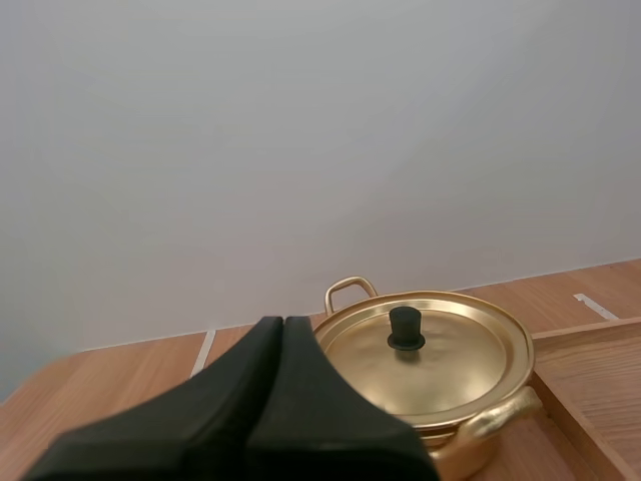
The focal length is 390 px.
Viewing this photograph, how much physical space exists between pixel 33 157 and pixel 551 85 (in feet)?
2.114

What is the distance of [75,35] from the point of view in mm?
422

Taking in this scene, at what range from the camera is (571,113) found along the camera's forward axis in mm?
503

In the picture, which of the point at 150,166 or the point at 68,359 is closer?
the point at 150,166

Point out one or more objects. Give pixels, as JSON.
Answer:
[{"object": "pot", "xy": [480, 426]}]

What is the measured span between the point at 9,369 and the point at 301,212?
488 millimetres

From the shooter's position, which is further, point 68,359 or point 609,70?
point 68,359

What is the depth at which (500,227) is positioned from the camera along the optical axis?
0.557 m

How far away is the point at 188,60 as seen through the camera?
0.443 m

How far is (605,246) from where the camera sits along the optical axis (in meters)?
0.579

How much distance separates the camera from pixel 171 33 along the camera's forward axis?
0.431 metres

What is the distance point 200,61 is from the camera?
1.459 ft

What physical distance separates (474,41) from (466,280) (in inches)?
12.76

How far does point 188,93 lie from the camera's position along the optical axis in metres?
0.456

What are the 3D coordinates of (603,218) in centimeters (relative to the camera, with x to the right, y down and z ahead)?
(40.4, -2.3, 56.3)

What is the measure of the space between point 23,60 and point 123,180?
0.159 metres

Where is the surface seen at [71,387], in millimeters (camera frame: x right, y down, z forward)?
(-347, 209, 529)
